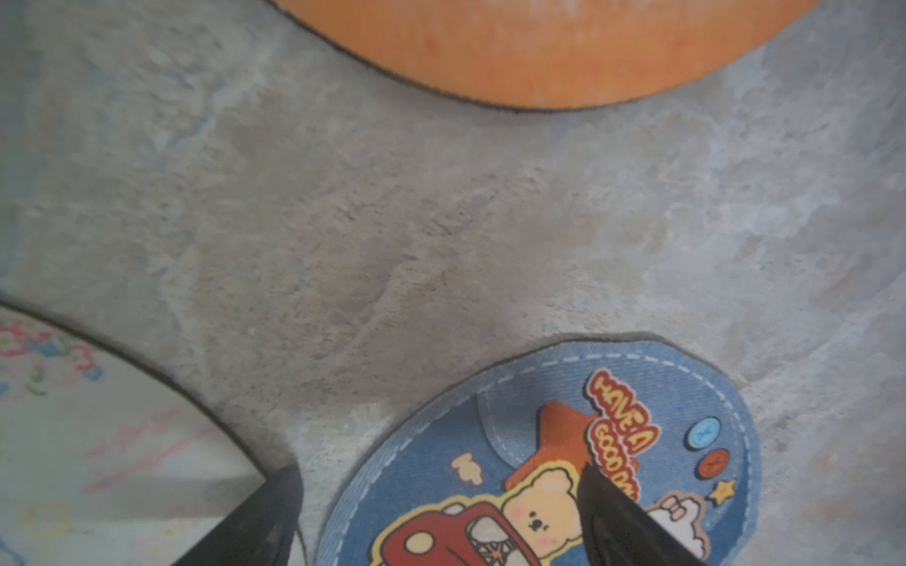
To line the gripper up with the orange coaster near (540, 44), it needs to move 2 centimetres right.
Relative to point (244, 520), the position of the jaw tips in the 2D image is higher.
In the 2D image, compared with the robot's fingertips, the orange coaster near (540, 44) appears higher.
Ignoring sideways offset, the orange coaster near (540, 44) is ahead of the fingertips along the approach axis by 2 centimetres.
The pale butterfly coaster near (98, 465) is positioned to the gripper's left.
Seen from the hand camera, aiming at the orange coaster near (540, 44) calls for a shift up.
